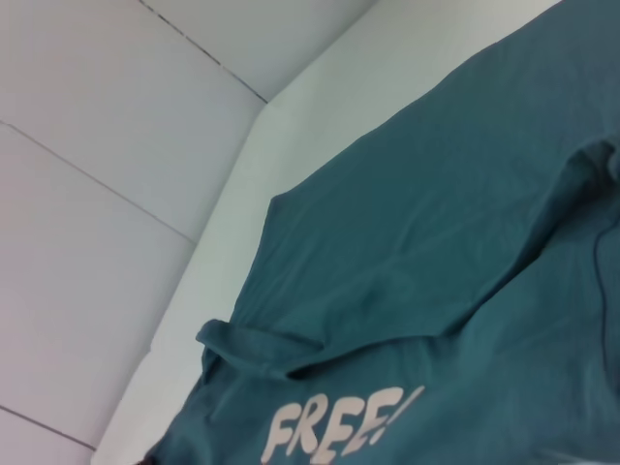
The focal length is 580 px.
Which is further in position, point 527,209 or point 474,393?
point 527,209

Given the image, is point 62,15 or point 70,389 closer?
point 70,389

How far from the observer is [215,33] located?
1.144 m

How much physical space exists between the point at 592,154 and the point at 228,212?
74.7 cm

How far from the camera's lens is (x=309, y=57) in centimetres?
114.0

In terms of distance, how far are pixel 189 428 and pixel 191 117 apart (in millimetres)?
697

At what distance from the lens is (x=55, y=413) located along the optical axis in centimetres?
85.6

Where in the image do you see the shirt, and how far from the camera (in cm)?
(436, 243), 45.6 cm

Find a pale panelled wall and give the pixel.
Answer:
(107,194)

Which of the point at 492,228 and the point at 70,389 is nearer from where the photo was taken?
the point at 492,228

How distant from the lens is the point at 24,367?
850 millimetres

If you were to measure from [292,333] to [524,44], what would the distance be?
0.339 meters

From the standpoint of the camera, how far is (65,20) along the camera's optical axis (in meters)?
1.034

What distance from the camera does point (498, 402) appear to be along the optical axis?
1.039 ft

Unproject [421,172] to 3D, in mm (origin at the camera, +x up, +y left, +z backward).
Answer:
(57, -98, -541)

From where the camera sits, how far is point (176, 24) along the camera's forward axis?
1147 mm

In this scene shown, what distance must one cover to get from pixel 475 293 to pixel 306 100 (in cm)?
70.5

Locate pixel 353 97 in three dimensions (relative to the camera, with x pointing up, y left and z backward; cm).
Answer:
(19.4, -5.3, -82.8)

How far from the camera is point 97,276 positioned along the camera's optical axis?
94.9 cm
